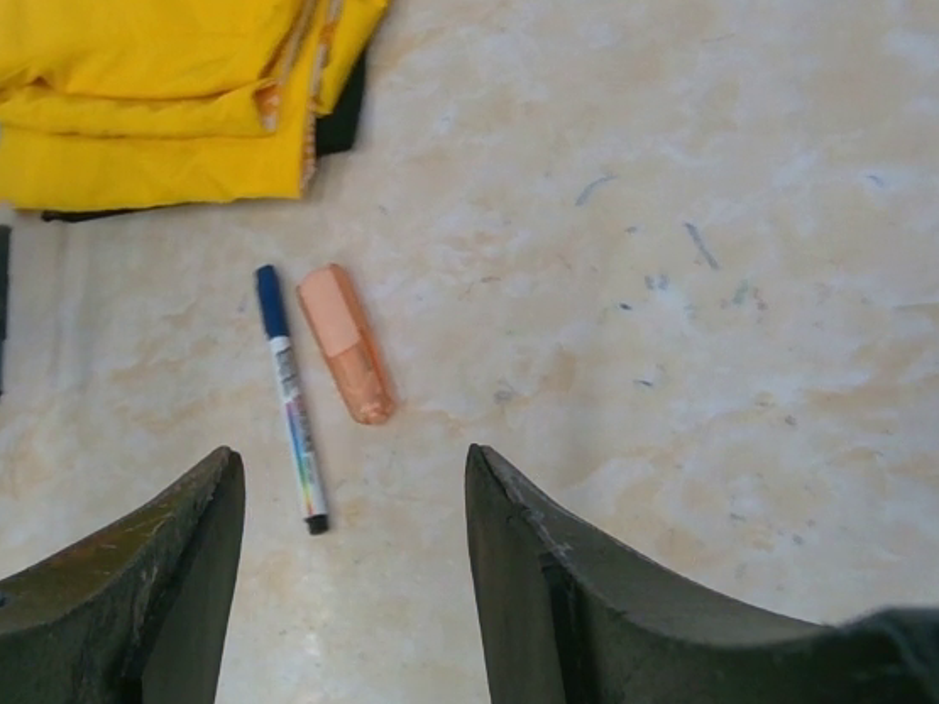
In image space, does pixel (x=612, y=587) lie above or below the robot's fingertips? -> Below
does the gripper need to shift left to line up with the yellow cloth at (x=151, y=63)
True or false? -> True
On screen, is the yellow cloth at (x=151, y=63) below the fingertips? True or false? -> False
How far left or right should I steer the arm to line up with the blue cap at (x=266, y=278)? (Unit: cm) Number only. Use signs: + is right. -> -5.2
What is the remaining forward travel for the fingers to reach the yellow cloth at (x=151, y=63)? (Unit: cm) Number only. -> 32.8
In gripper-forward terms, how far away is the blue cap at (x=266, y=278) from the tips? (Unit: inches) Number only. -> 7.8
